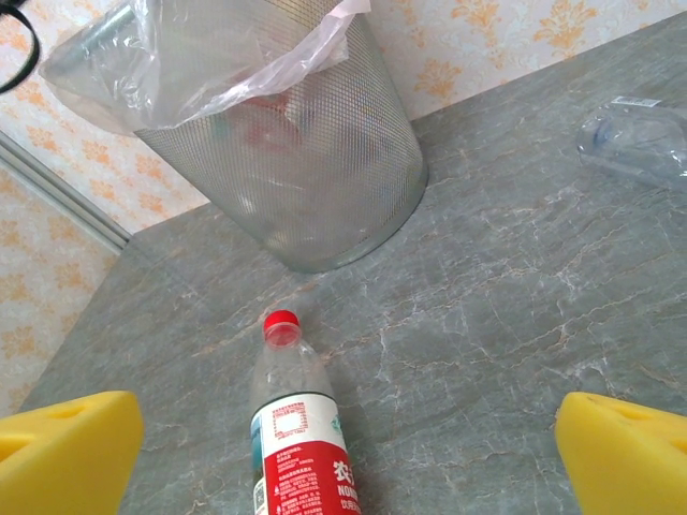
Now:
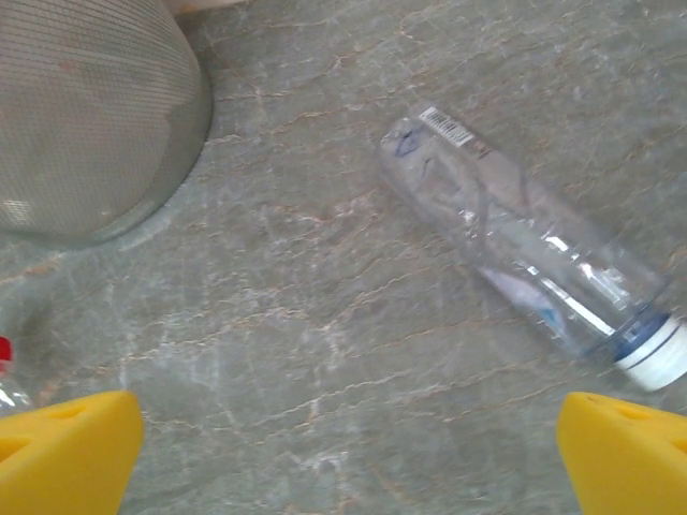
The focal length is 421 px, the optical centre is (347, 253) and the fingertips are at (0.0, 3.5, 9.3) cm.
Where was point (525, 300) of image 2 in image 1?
out of view
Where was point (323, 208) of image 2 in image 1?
[534, 201]
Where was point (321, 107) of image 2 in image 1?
[515, 146]
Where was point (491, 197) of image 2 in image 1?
out of view
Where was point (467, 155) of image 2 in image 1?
[662, 108]
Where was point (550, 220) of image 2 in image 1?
out of view
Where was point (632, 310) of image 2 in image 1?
out of view
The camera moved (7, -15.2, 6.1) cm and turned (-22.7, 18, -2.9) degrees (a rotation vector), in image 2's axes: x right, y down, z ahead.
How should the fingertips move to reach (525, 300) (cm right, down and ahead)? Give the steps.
In image 1: out of view, so can't triangulate
Depth ≈ 20.8 cm
Right of the camera = (x - centre x) * depth / focal length = (525 - 347) * 20.8 / 421 = 8.8 cm
Down from the camera = (y - centre y) * depth / focal length = (300 - 253) * 20.8 / 421 = 2.3 cm
Offset = (right, down, depth) - fingertips = (8.8, 2.3, 20.8) - (0.0, 3.5, 9.3) = (8.8, -1.2, 11.5) cm
Between the fingers? no
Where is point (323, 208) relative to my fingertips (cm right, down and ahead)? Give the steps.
In image 1: (534, 201)
Lens distortion: small
Corrected for the turn = (534, 201) rotated by (22.7, -18, 2.9) degrees = (410, 32)
Parallax in y = 32 - 208 = -176 px
Pixels from centre = 32 - 253 = -221 px
Depth = (focal length * move down - pixels from centre * move ahead) / parallax = (421 * (-15.2) - (-221) * 6.1) / (-176) = (-6399.2 - (-1348.1)) / (-176) = -5051.1 / (-176) = 28.7 cm
Right of the camera = (x - centre x) * depth / focal length = (323 - 347) * 28.7 / 421 = -1.6 cm
Down from the camera = (y - centre y) * depth / focal length = (208 - 253) * 28.7 / 421 = -3.1 cm
Offset = (right, down, depth) - fingertips = (-1.6, -3.1, 28.7) - (0.0, 3.5, 9.3) = (-1.6, -6.6, 19.4) cm
Between the fingers? no
